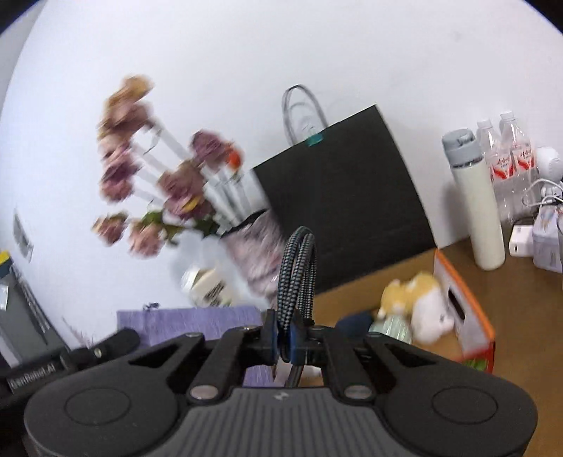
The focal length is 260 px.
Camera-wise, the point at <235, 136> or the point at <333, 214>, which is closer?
the point at <333, 214>
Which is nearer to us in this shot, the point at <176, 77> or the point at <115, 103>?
the point at <115, 103>
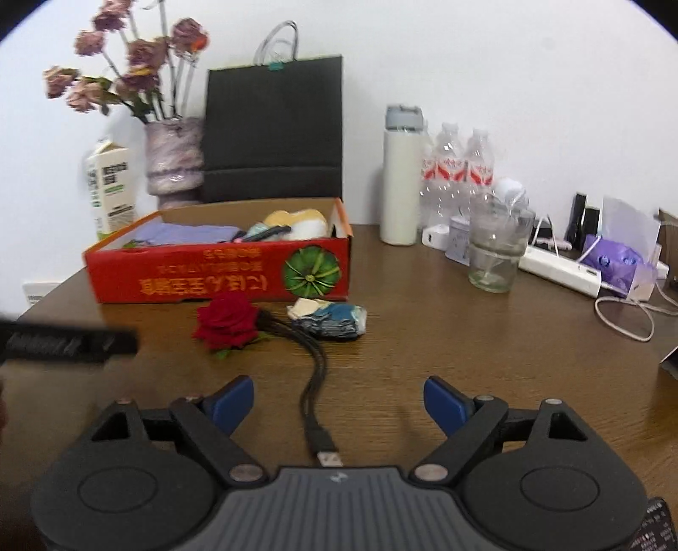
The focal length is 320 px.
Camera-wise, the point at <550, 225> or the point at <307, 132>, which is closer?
the point at <307, 132>
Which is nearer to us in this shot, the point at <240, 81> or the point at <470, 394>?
the point at <470, 394>
